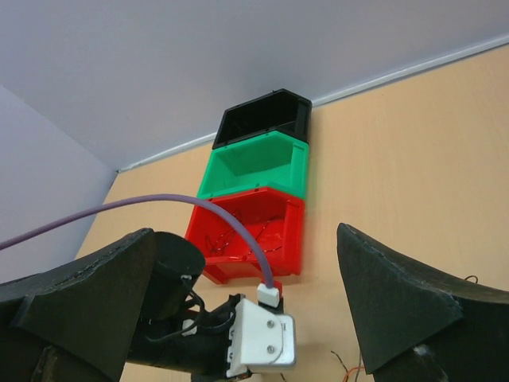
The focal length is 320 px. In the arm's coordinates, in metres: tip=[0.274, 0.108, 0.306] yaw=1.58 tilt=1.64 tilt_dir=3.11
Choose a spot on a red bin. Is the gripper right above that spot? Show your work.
Red bin: pixel (271, 214)
Where the gripper would land: (389, 377)
Gap right in the image: about -0.109 m
Gap up in the image: about 0.246 m
Image right, in the arm's axes = (cos(yaw), sin(yaw)) = (cos(1.58), sin(1.58)) = (-0.009, 1.000)
Image up, in the arm's axes = (-sin(yaw), cos(yaw)) = (-1.000, -0.009)
Move = gap right * image right + gap up * image up = -0.109 * (-0.009, 1.000) + 0.246 * (-1.000, -0.009) = (-0.245, -0.111) m
New position = tip + move = (0.274, 0.108) + (-0.245, -0.111) = (0.029, -0.003) m
Distance to move = sqrt((-0.245)^2 + (-0.111)^2) = 0.269 m
Lined up (within 0.02 m)? 0.269 >= 0.02, so no
